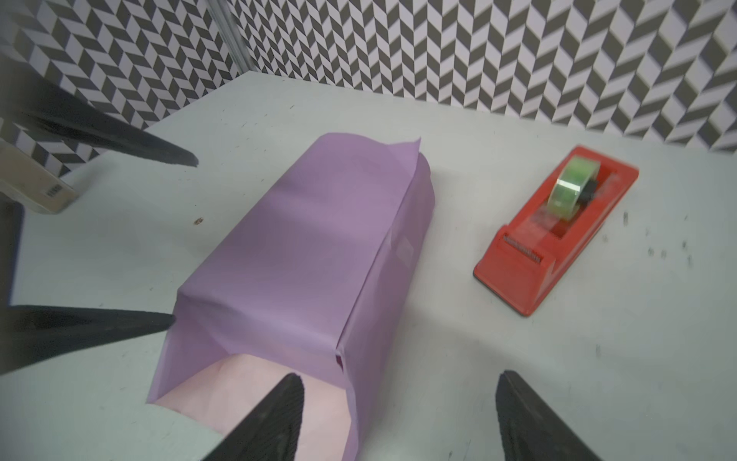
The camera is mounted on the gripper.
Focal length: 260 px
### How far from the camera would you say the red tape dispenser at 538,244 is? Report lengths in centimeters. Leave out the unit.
19.9

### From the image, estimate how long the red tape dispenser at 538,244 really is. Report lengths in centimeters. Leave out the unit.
16.9

